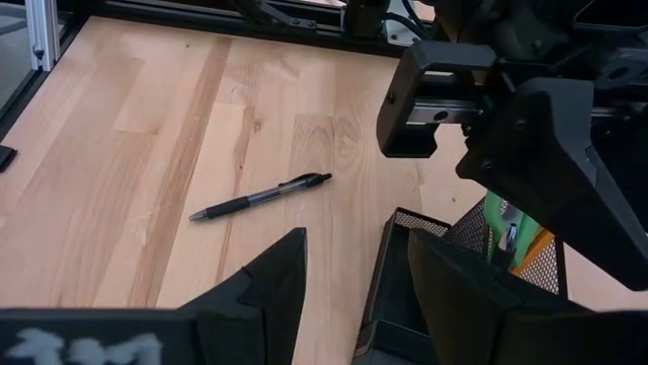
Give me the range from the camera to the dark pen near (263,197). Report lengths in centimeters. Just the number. 31.5
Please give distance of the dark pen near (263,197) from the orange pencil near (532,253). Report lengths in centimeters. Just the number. 22.5
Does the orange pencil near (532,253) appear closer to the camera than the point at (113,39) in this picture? Yes.
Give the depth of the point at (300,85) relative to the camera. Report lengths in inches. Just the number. 16.1
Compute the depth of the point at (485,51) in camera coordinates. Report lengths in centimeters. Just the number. 12.9
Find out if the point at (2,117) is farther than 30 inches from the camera No.
